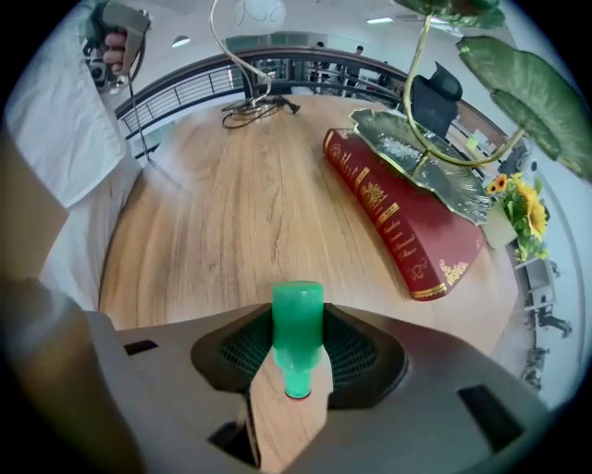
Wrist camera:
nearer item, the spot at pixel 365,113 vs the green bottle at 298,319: the green bottle at 298,319
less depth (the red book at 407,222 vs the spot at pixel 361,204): the red book at 407,222
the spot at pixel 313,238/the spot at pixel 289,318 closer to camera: the spot at pixel 289,318
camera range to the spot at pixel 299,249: 6.3 inches
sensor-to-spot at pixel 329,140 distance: 7.7 inches
